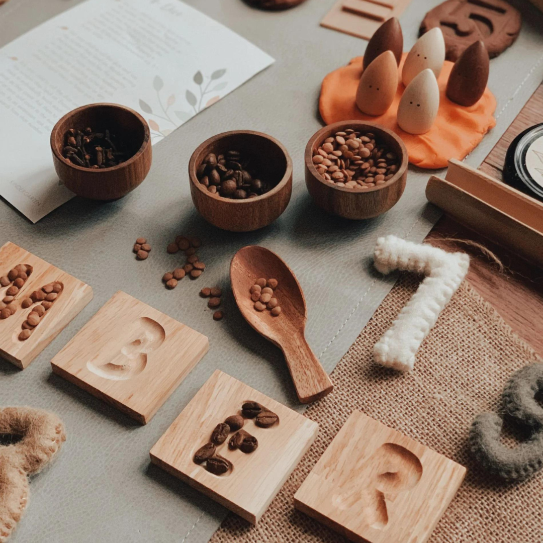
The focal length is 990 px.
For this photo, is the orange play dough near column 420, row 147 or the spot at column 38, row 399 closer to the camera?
the spot at column 38, row 399
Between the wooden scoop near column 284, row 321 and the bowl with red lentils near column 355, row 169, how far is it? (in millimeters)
~94 millimeters
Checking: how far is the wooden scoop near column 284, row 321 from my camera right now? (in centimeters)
~49.3 centimeters
